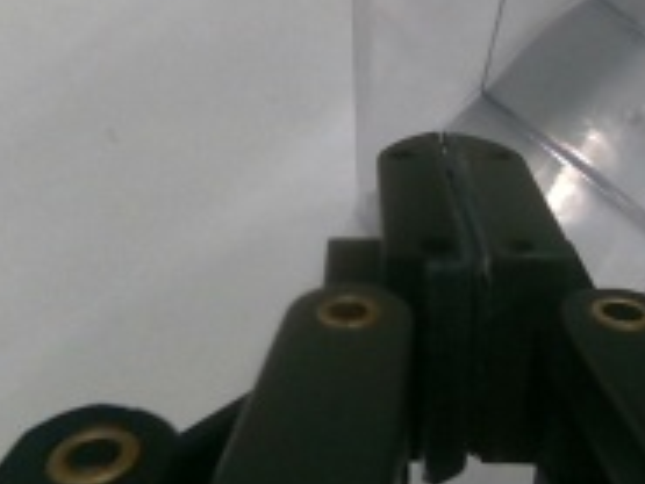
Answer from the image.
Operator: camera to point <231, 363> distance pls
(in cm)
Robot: 14.2
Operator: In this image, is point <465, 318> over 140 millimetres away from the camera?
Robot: No.
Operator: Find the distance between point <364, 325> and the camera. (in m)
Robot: 0.079
